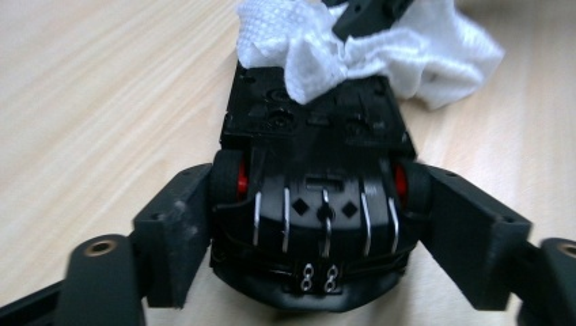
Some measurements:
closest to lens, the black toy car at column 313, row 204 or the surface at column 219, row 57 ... the black toy car at column 313, row 204
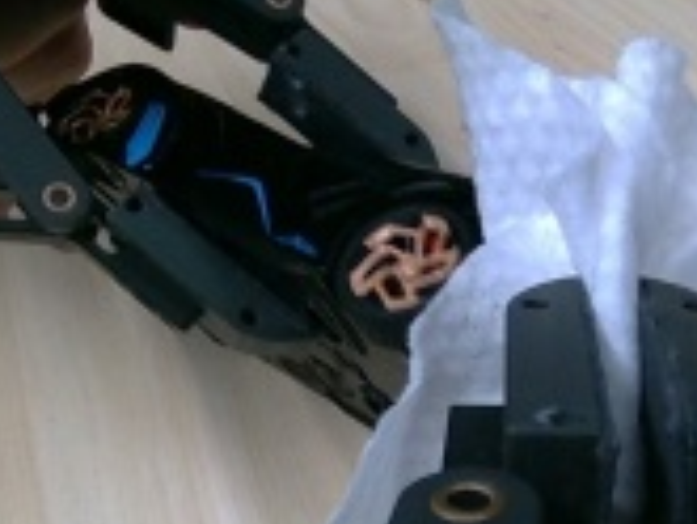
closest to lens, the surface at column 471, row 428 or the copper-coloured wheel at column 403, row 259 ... the surface at column 471, row 428
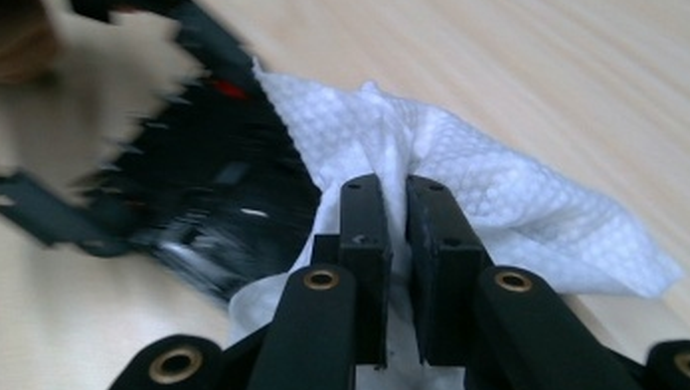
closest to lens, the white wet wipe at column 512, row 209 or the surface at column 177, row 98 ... the white wet wipe at column 512, row 209
